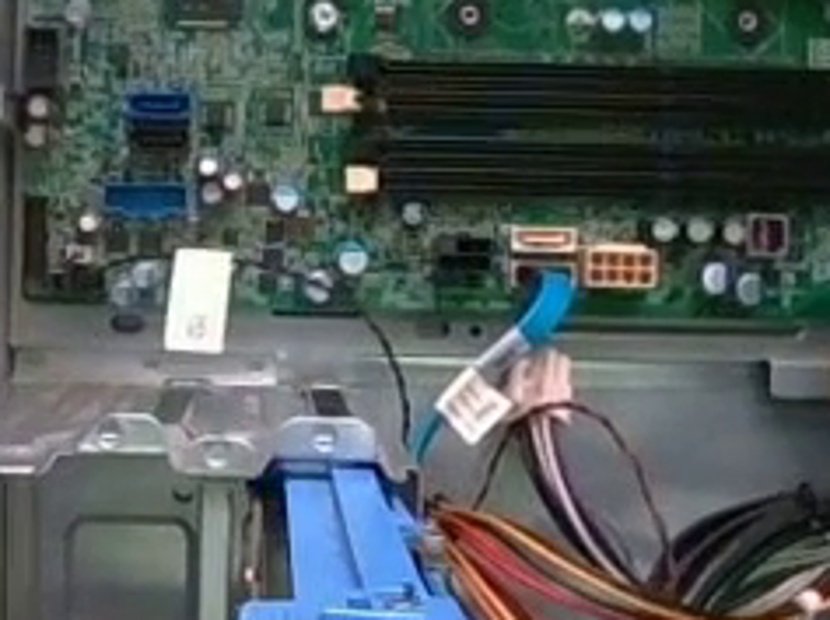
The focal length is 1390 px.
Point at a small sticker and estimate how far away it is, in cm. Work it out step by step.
Position in the image: (197, 320)
Endpoints: (193, 350), (204, 249)
Span in pixels = sqrt((204 - 193)^2 + (350 - 249)^2) = 102 px
Real span ≈ 2.3 cm
Distance = focal length * real span / span in pixels = 1390 * 2.3 / 102 = 31.3 cm
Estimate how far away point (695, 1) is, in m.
0.37
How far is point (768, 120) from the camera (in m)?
0.37
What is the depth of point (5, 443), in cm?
25.1
